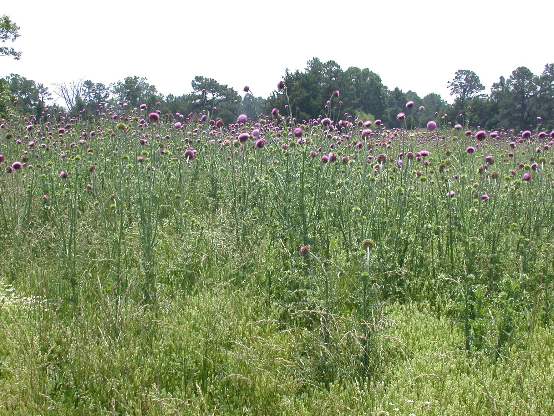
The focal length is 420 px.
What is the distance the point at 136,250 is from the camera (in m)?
3.93

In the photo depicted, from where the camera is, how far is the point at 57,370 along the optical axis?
2365 mm

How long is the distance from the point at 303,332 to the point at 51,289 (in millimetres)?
2017

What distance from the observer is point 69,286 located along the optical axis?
344 centimetres

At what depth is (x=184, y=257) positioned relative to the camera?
382 centimetres

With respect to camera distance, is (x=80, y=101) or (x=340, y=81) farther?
(x=340, y=81)

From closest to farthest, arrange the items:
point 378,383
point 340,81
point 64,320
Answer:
point 378,383 → point 64,320 → point 340,81

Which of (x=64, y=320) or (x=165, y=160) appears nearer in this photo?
(x=64, y=320)

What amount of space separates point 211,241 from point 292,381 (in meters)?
1.97

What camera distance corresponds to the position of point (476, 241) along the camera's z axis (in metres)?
3.49

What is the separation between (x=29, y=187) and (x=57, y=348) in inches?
116

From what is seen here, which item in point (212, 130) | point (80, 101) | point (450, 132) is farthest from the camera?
point (80, 101)

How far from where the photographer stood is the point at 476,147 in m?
9.24

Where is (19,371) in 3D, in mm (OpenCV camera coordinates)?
(-1389, 884, 2262)

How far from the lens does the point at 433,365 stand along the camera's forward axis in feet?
8.04

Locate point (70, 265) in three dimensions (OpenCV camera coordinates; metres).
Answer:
(-1.68, 0.47, 3.40)

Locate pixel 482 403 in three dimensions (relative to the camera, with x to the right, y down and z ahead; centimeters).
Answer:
(106, 100, 215)

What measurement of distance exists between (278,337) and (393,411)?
93 cm

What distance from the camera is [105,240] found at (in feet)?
12.4

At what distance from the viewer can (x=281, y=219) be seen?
403 cm

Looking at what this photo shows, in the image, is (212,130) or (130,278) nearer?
(130,278)

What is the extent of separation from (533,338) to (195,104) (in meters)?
41.7

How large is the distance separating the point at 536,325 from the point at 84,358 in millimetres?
2955
